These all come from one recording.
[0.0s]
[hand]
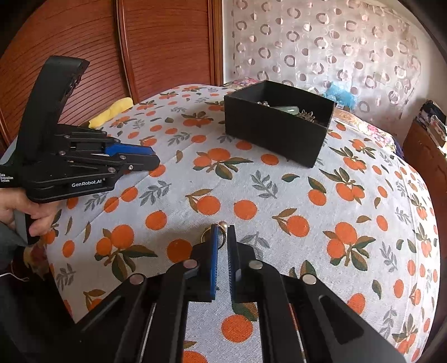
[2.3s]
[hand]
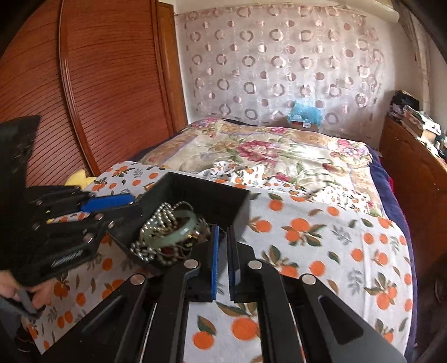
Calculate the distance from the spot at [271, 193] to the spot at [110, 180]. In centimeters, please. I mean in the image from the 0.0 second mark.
14.5 centimetres.
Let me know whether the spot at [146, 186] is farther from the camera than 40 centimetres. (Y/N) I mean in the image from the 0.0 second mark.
N.
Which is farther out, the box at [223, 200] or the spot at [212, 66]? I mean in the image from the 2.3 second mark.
The spot at [212, 66].
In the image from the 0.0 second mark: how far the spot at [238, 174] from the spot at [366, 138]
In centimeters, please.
28.2 centimetres.
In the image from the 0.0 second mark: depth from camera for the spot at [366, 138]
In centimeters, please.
23.5 centimetres.
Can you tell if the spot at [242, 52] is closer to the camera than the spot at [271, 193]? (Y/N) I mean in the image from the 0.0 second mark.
N.
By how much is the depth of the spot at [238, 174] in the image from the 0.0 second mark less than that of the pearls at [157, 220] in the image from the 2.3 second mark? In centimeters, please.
3.9 centimetres.
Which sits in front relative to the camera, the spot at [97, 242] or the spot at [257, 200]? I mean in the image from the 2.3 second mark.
The spot at [97, 242].
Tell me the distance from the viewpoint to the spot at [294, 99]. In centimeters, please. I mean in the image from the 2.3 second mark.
157.7 centimetres.
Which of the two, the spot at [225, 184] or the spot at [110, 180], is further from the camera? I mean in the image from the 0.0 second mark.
The spot at [225, 184].
